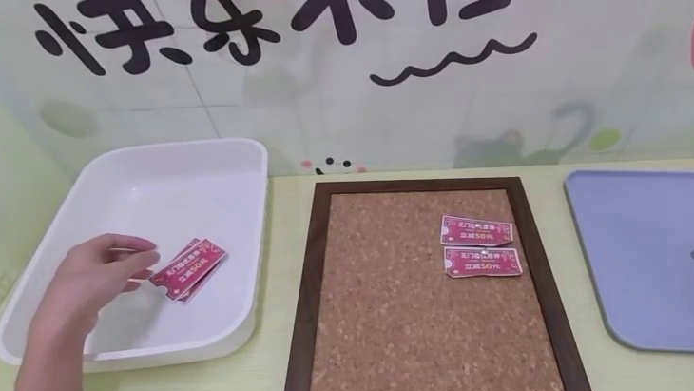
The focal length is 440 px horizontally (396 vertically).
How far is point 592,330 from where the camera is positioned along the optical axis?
43.9cm

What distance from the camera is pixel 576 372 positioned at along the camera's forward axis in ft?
1.328

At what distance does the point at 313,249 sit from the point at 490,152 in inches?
11.99

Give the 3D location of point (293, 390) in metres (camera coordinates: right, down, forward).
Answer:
(-0.052, 0.212, 0.429)

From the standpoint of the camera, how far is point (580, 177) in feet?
1.974

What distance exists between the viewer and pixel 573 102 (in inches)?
21.97

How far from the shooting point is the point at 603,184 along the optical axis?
0.585m

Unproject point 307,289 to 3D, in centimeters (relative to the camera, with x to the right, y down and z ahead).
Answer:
(-4.5, 12.3, 51.7)

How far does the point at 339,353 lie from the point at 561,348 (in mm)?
231

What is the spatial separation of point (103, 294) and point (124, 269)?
32 mm

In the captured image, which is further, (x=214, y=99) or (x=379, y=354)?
(x=214, y=99)

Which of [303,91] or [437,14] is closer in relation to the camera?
[437,14]

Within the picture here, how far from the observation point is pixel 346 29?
50.2cm

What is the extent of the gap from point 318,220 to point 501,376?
31.0cm

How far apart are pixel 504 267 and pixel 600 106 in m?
0.274

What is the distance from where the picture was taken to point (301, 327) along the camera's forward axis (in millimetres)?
480

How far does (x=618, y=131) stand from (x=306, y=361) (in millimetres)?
528

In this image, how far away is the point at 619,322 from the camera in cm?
44.0

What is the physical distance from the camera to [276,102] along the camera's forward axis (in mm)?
594

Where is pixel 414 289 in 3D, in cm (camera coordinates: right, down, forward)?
(7.9, 12.2, 50.2)

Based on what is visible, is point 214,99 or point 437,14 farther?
point 214,99
